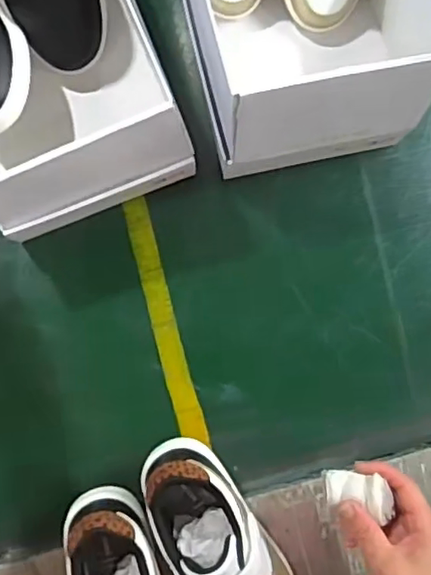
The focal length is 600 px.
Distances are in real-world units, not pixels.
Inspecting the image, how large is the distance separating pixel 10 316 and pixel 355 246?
1.162 ft

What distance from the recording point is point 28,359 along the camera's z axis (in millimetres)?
595

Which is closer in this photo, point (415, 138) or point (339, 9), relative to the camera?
point (339, 9)

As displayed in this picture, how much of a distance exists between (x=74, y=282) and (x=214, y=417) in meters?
0.191

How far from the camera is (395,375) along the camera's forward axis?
614 mm

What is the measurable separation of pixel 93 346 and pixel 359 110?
33.1 cm

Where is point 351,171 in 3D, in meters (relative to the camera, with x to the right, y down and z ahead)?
(0.142, -0.118, 0.635)

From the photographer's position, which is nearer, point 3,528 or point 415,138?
point 3,528

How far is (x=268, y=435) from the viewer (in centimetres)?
59.1

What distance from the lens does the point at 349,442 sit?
60.0 centimetres

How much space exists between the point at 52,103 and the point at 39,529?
1.327 feet

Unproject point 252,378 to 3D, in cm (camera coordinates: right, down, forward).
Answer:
(3.8, 9.2, 59.5)

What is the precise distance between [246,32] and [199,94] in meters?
0.075

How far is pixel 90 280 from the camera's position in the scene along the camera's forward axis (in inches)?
23.67

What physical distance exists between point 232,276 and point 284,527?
0.250 m

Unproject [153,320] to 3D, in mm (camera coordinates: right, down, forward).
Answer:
(-61, 35, 597)

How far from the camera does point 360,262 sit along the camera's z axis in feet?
2.063

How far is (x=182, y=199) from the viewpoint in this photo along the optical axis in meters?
0.613

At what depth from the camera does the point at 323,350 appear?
2.002ft

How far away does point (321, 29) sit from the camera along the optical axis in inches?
23.28
